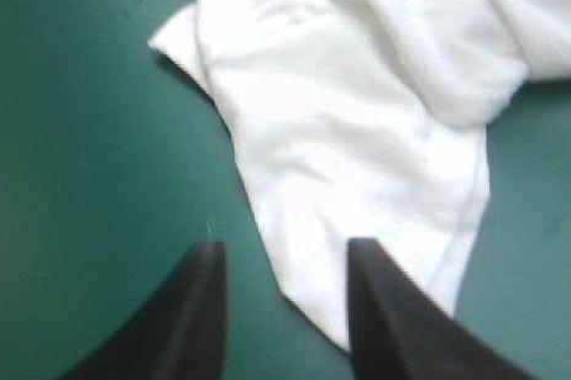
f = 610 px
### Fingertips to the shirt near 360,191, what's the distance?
~14.3 cm.

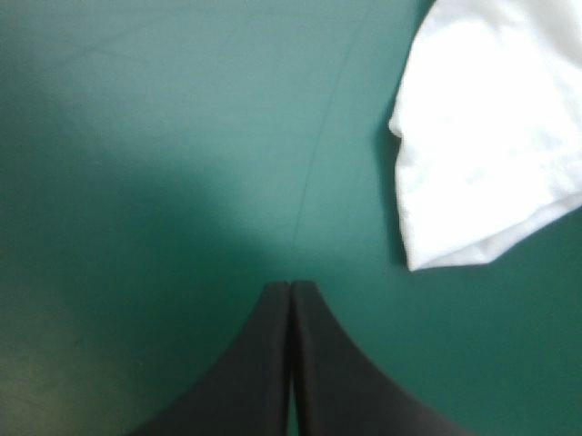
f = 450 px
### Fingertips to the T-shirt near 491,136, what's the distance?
~11.1 cm.

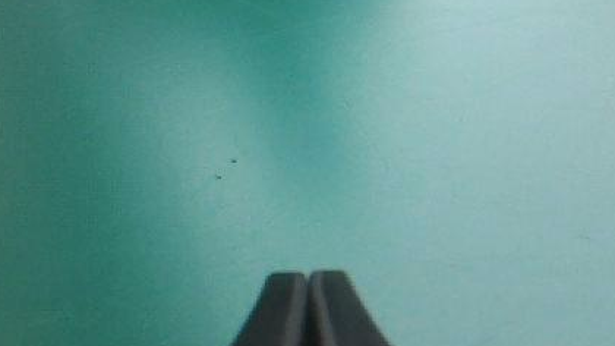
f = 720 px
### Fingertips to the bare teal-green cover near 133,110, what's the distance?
~32.7 cm.

